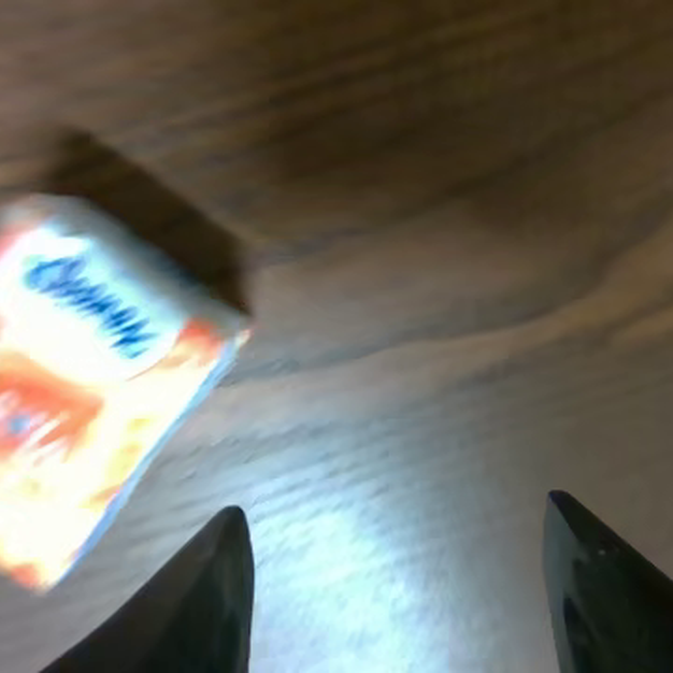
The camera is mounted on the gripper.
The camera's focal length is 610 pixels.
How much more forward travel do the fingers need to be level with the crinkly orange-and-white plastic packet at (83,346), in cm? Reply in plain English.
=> In the gripper's forward direction, the gap from the tips to the crinkly orange-and-white plastic packet at (83,346) measures 4.2cm.
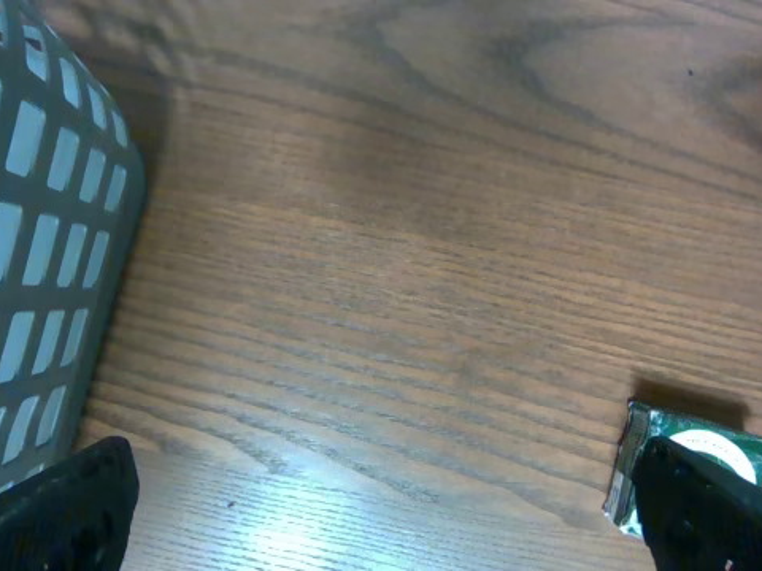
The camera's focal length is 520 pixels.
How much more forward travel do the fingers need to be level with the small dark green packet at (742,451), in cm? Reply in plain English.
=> In the gripper's forward direction, the gap from the tips to the small dark green packet at (742,451) measures 11.7cm.
